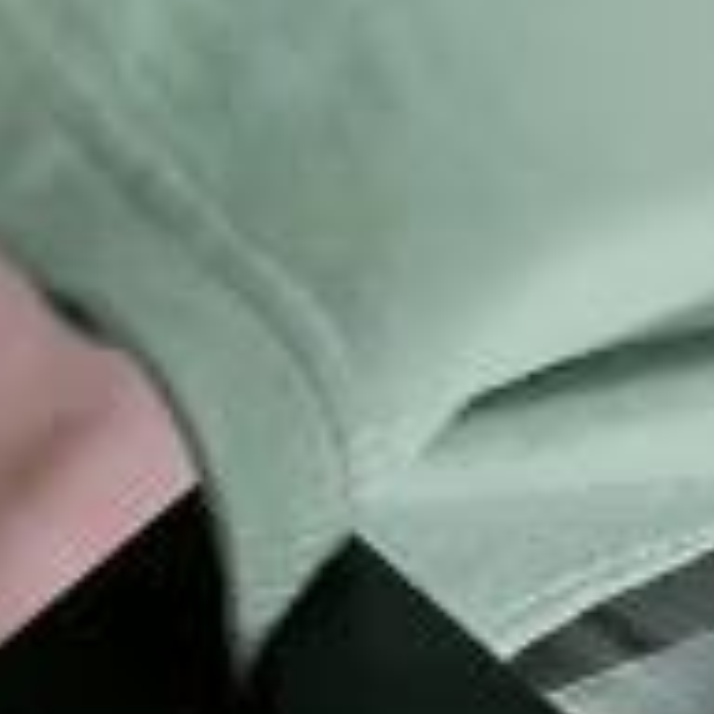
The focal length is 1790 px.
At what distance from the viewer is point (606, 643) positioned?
45.2 centimetres

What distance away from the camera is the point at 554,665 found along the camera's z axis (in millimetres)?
436

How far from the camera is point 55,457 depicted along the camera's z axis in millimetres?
264

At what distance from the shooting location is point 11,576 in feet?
0.882

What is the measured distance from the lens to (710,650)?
509 millimetres

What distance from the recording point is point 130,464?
0.910 ft

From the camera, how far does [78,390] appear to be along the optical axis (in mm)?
261
